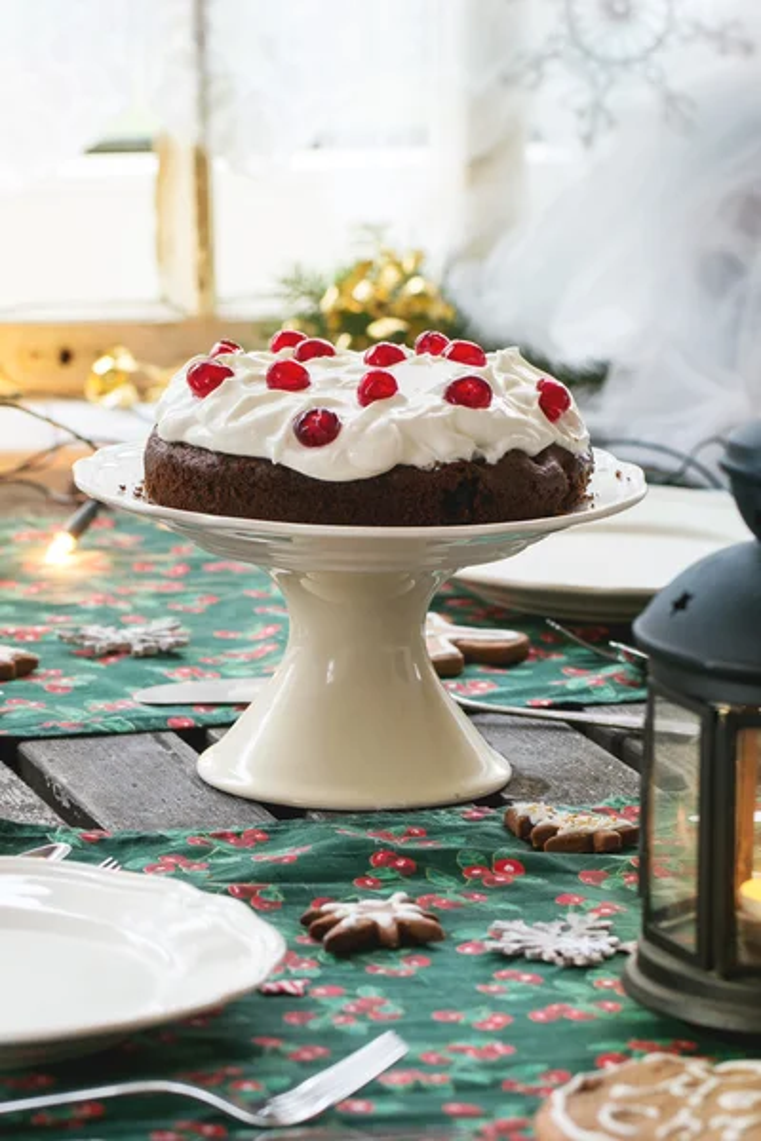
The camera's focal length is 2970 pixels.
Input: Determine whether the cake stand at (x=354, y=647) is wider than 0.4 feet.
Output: Yes.
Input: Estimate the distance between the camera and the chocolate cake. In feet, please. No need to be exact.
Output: About 5 feet.
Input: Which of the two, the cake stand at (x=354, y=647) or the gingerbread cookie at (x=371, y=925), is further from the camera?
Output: The cake stand.
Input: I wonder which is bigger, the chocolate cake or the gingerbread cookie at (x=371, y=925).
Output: The chocolate cake.
